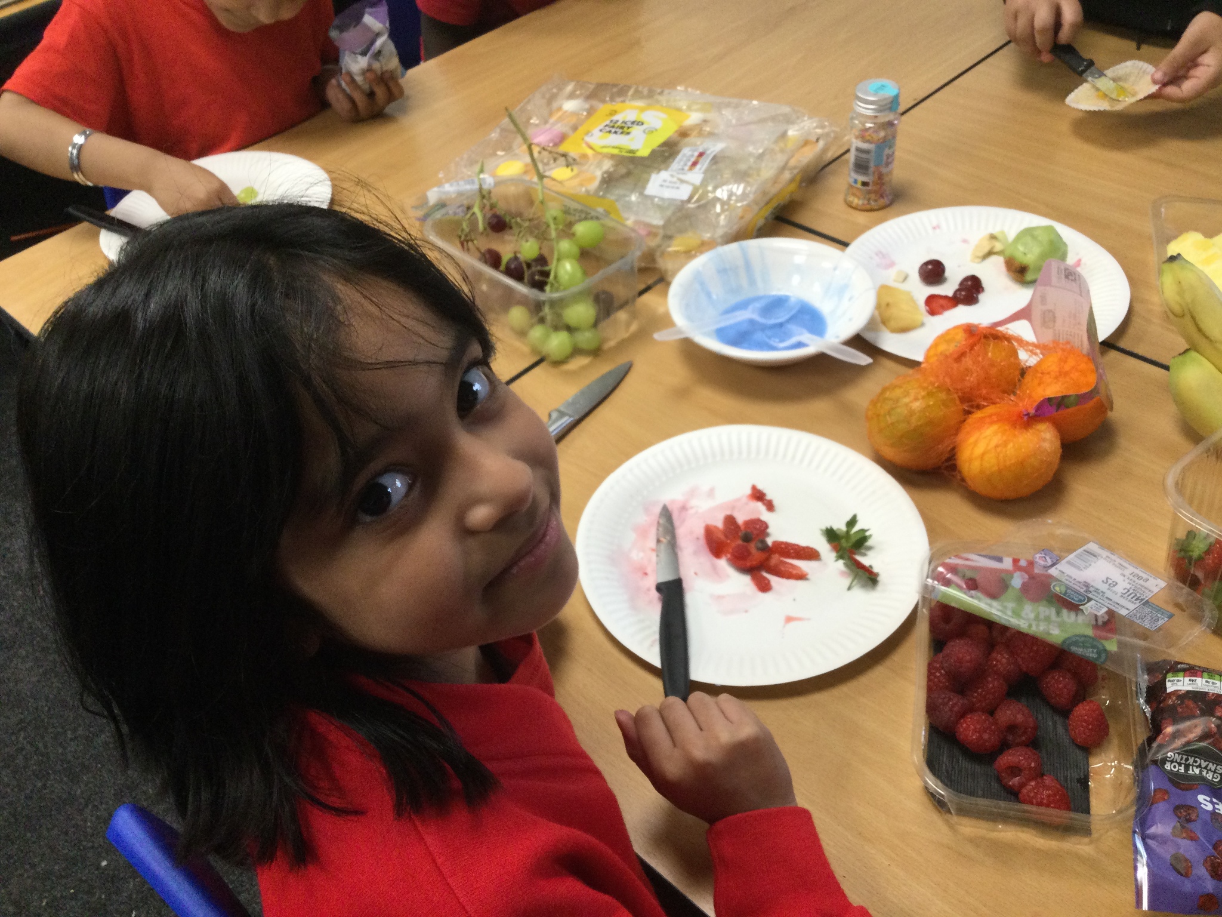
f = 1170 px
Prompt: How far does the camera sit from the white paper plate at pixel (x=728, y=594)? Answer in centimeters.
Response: 74.2

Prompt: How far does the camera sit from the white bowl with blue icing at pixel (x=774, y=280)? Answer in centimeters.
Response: 94.7

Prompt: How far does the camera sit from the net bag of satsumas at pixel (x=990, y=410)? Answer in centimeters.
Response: 76.1

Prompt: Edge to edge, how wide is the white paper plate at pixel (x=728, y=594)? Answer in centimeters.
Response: 22.6

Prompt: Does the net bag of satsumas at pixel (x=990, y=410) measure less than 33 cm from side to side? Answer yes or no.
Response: Yes

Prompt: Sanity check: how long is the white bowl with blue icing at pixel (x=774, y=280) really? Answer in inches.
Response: 6.5

